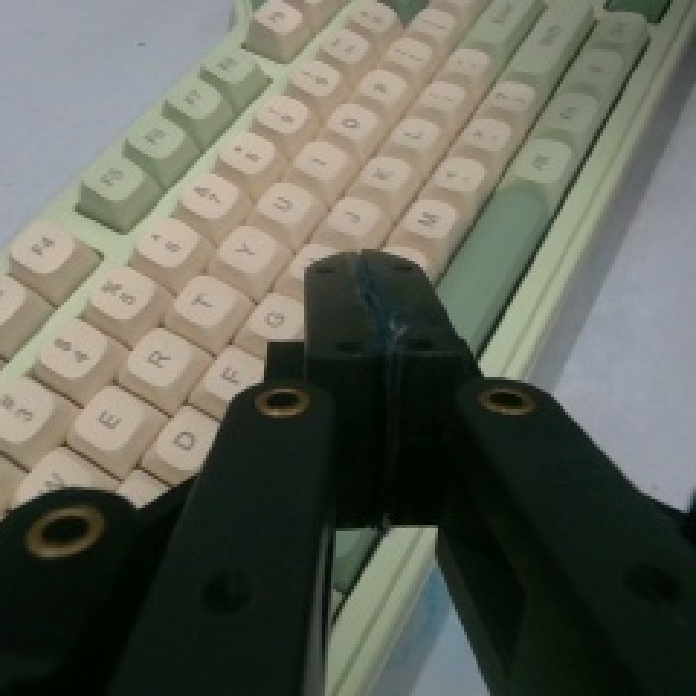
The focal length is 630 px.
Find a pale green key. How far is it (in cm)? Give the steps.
Position in the image: (123, 192)
Edge pixels: (87, 170), (143, 216)
Size in the image = sqrt((143 - 87)^2 + (216 - 170)^2) = 72 px
Actual size: about 2.0 cm
Depth = focal length * actual size / size in the image = 630 * 2.0 / 72 = 17.5 cm
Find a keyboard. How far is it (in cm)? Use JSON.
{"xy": [413, 129], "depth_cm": 19.0}
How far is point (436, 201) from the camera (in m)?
0.17
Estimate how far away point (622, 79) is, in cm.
20.4
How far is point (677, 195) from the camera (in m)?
0.21
